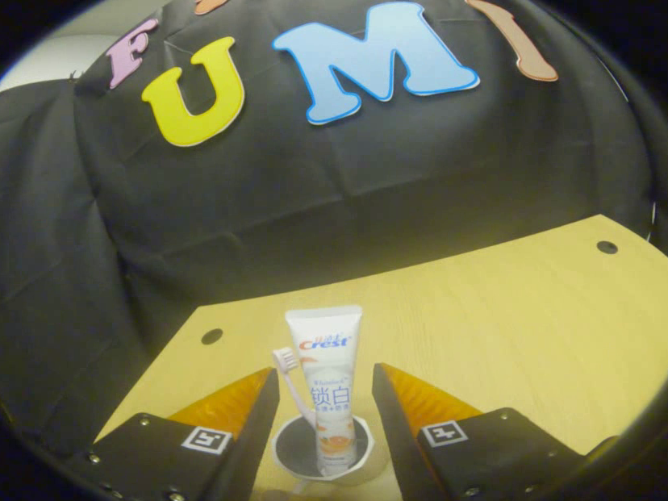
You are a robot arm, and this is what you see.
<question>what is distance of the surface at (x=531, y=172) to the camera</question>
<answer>16.4 inches.</answer>
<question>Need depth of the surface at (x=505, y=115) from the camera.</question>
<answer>14.7 inches.</answer>
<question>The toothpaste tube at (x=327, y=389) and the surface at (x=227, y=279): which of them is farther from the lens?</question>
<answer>The surface at (x=227, y=279).</answer>
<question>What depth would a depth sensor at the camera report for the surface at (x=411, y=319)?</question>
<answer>14.9 inches.</answer>
